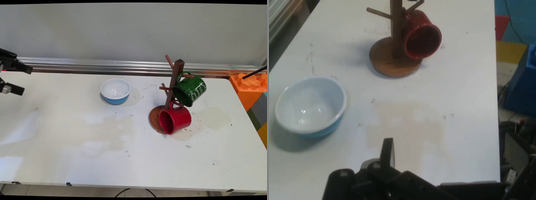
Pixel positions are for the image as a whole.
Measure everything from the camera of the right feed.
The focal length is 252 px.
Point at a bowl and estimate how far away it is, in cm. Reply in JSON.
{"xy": [310, 106], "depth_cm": 58.4}
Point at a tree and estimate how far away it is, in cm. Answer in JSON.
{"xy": [395, 50], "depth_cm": 66.5}
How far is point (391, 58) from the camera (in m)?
0.691
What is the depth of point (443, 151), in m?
0.549
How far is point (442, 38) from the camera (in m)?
0.775
